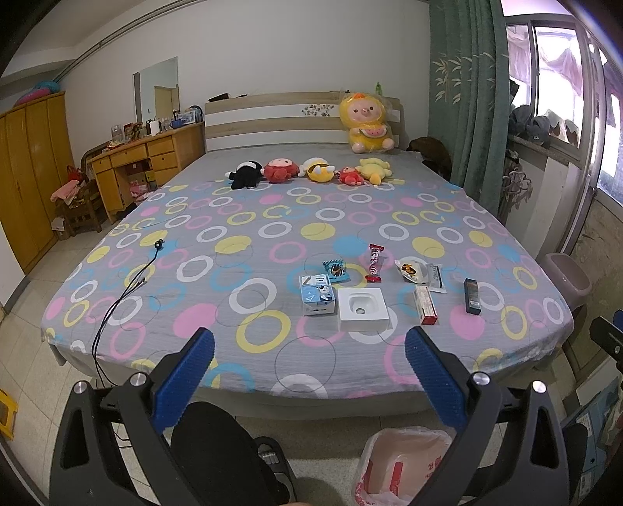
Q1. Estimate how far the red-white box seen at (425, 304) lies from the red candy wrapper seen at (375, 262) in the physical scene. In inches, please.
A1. The direct distance between the red candy wrapper seen at (375, 262) and the red-white box seen at (425, 304) works out to 6.8 inches.

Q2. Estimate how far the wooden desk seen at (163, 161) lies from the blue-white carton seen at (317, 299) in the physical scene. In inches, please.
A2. The direct distance between the blue-white carton seen at (317, 299) and the wooden desk seen at (163, 161) works out to 74.8 inches.

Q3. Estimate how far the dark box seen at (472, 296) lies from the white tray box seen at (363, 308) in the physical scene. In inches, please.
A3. The direct distance between the white tray box seen at (363, 308) and the dark box seen at (472, 296) works out to 11.1 inches.

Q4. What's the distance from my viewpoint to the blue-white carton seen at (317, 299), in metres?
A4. The blue-white carton seen at (317, 299) appears at a camera distance of 0.463 metres.

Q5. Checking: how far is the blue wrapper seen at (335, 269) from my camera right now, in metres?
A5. The blue wrapper seen at (335, 269) appears at a camera distance of 0.570 metres.

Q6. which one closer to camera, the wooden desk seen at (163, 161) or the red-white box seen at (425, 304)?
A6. Of the two, the wooden desk seen at (163, 161) and the red-white box seen at (425, 304), the one nearest the camera is the red-white box.

